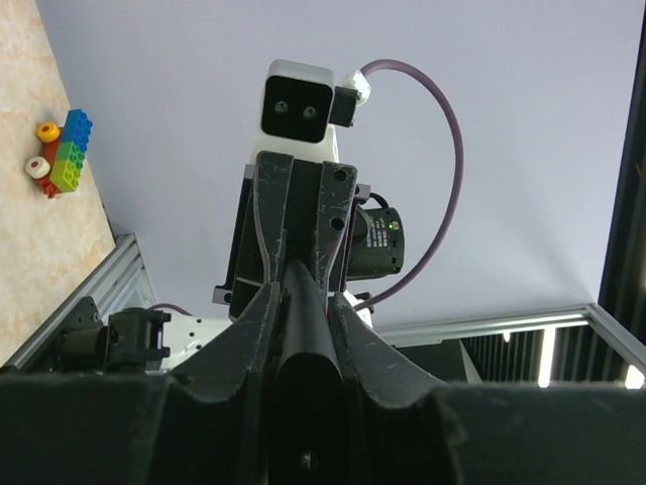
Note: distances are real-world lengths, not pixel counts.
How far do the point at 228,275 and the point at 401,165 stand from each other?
601 mm

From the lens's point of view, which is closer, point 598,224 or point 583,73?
point 583,73

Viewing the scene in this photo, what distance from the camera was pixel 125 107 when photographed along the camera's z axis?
2.450ft

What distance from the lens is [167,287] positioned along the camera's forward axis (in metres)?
0.903

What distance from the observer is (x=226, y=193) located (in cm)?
82.1

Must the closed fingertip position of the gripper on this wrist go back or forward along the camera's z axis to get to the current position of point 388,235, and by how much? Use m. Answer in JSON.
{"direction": "forward", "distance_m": 0.200}

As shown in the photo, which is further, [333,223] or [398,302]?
[398,302]

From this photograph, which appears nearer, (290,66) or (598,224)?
(290,66)

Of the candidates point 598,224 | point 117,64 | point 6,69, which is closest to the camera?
point 6,69

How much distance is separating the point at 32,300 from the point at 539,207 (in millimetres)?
862

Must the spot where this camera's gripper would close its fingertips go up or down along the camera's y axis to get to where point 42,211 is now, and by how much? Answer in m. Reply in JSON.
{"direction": "up", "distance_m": 0.062}

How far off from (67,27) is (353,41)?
0.471 meters

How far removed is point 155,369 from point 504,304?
28.40 inches

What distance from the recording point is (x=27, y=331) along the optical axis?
0.524 meters

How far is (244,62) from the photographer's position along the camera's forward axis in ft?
2.384

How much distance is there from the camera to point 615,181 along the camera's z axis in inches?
33.05

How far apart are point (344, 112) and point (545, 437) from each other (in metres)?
0.261

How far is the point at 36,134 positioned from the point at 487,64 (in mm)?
709

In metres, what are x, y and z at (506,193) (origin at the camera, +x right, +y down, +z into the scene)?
(0.347, -0.093, 0.842)

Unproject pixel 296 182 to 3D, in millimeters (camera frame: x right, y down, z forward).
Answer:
(-17, -36, 265)

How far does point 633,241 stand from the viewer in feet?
8.273

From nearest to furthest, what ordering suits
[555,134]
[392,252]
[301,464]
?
[301,464], [392,252], [555,134]

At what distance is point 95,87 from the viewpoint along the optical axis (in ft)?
2.395

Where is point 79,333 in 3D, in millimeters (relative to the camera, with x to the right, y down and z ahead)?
(-327, 122, 566)

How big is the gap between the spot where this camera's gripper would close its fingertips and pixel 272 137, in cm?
16.1

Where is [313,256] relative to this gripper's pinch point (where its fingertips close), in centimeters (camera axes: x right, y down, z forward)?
(0.1, -1.2, 7.9)

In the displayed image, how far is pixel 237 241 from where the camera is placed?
0.886ft
